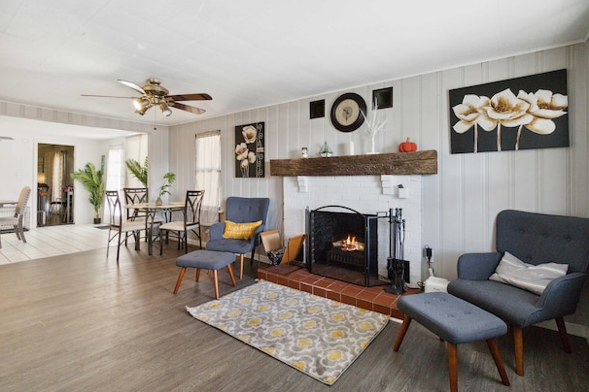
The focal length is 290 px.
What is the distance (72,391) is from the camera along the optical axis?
5.66 ft

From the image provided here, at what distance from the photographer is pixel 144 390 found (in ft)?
5.69

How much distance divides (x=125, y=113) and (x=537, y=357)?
5.96m

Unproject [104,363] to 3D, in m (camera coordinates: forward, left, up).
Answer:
(1.99, 1.30, -1.15)

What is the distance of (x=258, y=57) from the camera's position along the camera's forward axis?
2.75m

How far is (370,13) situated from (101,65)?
8.44 feet

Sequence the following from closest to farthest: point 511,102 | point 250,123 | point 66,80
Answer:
point 511,102, point 66,80, point 250,123

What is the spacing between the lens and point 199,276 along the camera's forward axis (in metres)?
3.69

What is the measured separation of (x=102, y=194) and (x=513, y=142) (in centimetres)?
933

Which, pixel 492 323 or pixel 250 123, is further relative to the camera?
pixel 250 123

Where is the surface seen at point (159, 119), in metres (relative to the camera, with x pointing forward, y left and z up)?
(5.61, 2.60, 1.48)

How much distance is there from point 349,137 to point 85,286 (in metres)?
3.63

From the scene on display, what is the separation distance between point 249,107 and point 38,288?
3.56 meters

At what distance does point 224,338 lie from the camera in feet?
7.64

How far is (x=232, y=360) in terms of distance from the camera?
6.69 feet

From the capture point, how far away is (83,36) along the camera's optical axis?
229 cm

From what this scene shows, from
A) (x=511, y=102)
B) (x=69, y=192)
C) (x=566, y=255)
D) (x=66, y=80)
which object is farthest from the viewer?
(x=69, y=192)

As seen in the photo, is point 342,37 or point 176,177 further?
point 176,177

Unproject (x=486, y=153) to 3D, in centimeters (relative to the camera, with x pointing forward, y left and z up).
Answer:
(279, -184, 41)

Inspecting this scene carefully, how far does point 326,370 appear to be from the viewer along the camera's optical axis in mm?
1915

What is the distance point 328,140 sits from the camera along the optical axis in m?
3.82

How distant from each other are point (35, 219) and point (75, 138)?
232 centimetres

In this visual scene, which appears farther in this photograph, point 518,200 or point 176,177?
point 176,177
